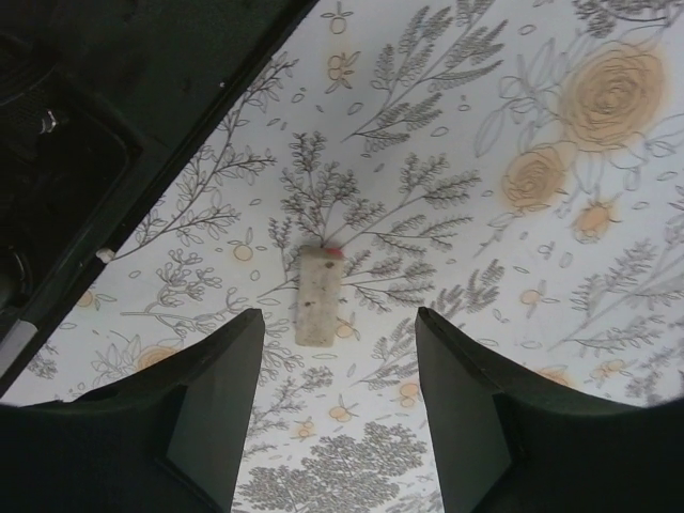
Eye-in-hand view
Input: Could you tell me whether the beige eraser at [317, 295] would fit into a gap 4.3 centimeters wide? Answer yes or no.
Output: yes
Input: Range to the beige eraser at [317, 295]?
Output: 20.4 centimeters
